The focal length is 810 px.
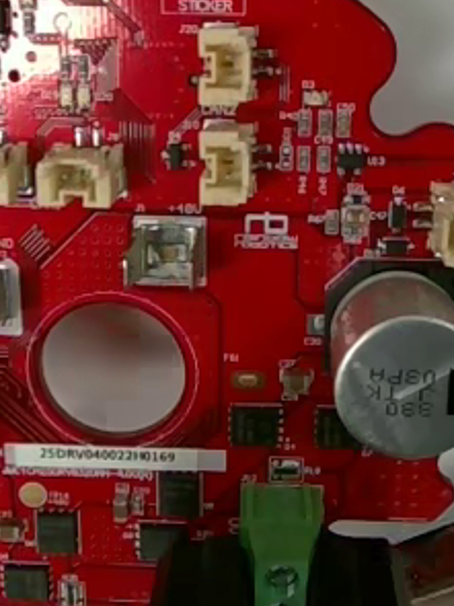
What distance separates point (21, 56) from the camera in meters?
0.090

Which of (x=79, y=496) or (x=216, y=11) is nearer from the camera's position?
(x=216, y=11)

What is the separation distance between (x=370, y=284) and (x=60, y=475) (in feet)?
0.161

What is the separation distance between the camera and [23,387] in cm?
10.8

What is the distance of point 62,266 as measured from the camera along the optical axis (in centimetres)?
10.1

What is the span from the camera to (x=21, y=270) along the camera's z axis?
0.101 metres

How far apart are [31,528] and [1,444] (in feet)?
0.044

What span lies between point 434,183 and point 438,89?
0.063 feet

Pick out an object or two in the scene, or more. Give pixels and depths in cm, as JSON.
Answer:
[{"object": "round red circuit board", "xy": [161, 245], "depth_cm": 9.9}]

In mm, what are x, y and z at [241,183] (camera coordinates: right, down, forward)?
(2, -14, 93)

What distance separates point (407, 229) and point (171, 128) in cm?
3.1

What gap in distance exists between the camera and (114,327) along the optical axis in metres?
0.107

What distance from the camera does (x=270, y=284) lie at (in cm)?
10.1

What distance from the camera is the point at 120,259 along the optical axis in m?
0.100

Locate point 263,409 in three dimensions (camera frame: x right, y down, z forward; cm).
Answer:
(0.5, 1.3, 10.7)

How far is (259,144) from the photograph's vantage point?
0.094 m
